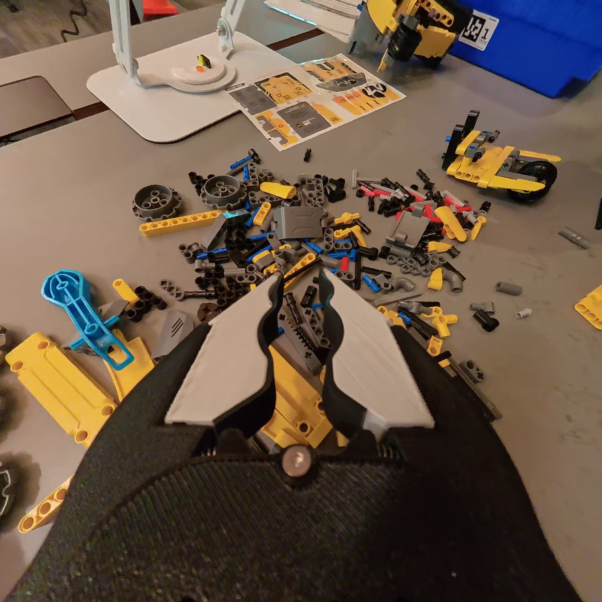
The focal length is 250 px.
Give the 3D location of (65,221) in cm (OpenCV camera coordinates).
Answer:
(-19.9, -6.7, 21.3)

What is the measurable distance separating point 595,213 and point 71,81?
58.6 centimetres

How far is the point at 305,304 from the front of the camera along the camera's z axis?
18.3 cm

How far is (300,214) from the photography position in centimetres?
20.0

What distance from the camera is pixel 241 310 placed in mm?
103

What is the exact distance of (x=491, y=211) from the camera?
0.239m

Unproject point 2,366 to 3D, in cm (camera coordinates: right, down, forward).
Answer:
(-19.0, 4.1, 16.1)

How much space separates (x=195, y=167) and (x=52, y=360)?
198 mm

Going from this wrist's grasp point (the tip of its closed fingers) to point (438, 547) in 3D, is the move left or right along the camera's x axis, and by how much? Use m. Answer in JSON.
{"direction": "right", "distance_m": 0.022}

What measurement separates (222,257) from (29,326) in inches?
5.42

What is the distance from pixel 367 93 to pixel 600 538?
43.4 cm

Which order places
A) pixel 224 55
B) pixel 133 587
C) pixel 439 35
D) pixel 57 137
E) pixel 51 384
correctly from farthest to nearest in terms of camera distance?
pixel 224 55 > pixel 439 35 > pixel 57 137 > pixel 51 384 > pixel 133 587

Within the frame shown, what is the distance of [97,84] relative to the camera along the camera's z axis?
0.962 ft

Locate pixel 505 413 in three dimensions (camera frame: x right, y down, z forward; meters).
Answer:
(0.131, 0.072, 0.162)

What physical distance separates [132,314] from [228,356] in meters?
0.134

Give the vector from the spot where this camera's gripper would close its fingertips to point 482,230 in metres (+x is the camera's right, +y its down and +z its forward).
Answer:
(0.164, -0.049, 0.075)

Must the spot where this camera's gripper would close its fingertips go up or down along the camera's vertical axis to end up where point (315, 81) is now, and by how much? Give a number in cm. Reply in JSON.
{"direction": "up", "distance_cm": 26.2}

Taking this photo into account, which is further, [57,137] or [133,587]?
[57,137]

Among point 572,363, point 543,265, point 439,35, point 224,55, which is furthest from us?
point 224,55

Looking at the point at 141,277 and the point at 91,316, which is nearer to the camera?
the point at 91,316

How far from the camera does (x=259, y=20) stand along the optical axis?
0.391 m

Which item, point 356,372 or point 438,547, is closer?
point 438,547

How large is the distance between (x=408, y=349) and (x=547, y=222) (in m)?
0.262

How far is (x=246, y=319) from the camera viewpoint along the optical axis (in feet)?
0.320

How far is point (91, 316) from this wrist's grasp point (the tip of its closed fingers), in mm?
137

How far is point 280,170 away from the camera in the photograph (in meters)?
0.252

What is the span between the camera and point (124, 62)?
26.8cm
